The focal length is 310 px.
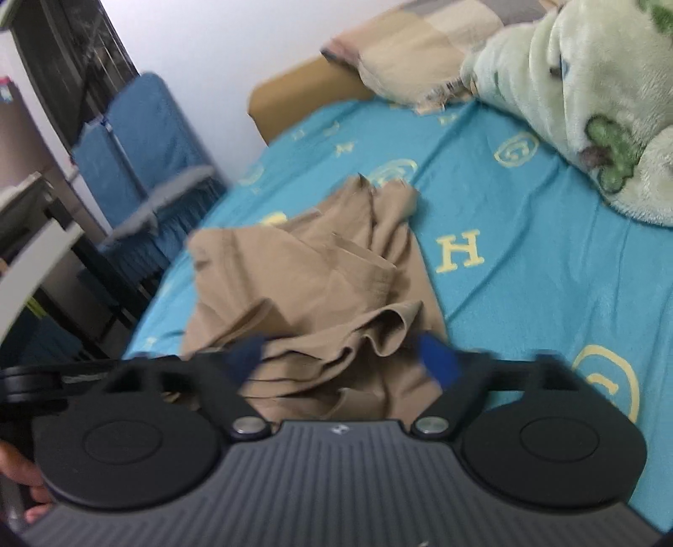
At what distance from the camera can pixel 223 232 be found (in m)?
0.32

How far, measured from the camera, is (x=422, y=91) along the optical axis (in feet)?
1.88

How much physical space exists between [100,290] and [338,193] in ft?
4.53

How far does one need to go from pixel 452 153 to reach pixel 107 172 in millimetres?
1525

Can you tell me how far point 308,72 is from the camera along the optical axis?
0.81 meters

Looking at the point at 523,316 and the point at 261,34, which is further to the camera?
the point at 261,34

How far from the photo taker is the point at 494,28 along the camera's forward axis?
1.735 feet

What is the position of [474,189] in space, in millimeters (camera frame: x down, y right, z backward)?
(-77, 147, -318)

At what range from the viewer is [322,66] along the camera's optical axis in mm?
790

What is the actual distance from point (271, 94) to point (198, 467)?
1015mm

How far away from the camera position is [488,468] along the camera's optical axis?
0.04 meters

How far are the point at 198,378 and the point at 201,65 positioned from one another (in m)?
1.22

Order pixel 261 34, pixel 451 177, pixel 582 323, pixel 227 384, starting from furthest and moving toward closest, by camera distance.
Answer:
pixel 261 34
pixel 451 177
pixel 582 323
pixel 227 384

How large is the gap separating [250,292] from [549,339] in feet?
0.81

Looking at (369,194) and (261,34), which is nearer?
(369,194)

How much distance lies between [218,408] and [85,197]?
2.00 meters

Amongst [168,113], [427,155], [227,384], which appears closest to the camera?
[227,384]

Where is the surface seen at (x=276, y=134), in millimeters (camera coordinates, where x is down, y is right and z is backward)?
(-398, -208, -922)

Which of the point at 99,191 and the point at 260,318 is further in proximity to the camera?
the point at 99,191

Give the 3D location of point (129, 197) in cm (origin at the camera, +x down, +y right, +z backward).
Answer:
(-29.9, -101.1, -121.8)

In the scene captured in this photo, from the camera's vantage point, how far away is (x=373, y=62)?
24.05 inches

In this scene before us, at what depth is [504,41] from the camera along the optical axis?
1.029ft

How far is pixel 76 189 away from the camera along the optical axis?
1.33 m
